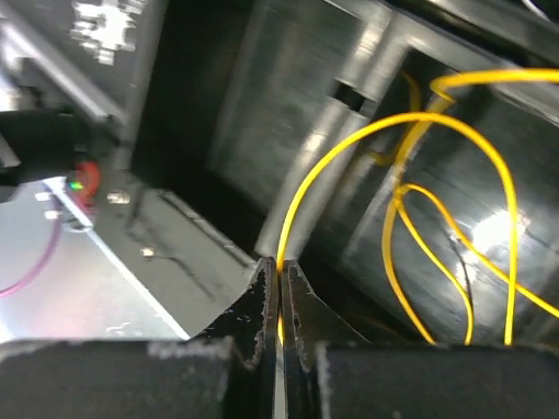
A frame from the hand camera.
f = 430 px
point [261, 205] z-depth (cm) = 30.2
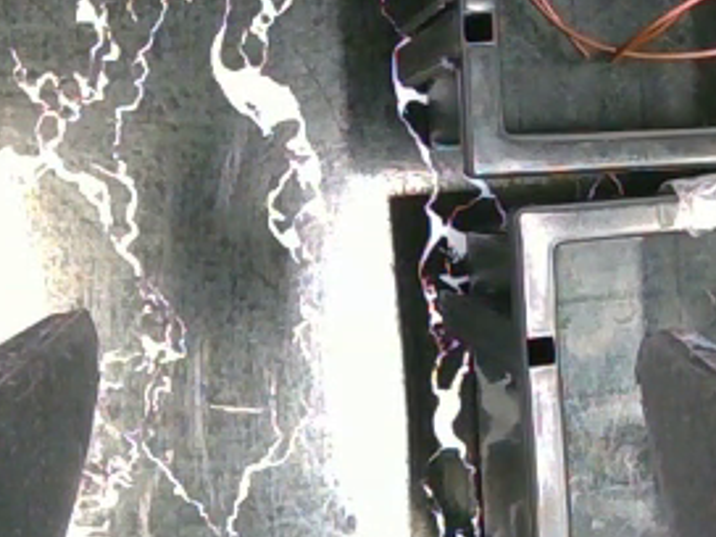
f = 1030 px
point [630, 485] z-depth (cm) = 33.6
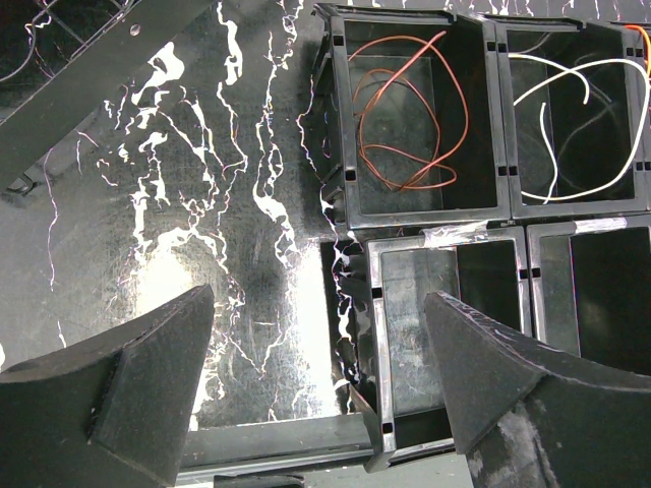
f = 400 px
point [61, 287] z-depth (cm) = 29.0
